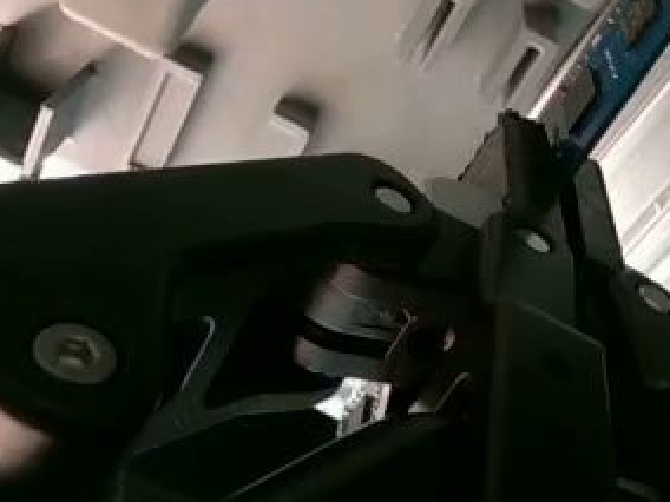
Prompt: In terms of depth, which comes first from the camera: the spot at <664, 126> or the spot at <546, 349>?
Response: the spot at <546, 349>

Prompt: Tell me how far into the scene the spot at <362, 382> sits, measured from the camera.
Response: around 11.9cm

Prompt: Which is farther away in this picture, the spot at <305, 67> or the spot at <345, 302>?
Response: the spot at <305, 67>

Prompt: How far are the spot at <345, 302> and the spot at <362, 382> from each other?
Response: around 1.2cm

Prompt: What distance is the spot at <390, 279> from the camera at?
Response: around 11.2cm

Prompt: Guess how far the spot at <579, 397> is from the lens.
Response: around 9.1cm

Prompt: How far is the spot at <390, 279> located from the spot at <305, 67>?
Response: around 27.8cm

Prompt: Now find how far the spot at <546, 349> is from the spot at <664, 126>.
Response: around 30.6cm

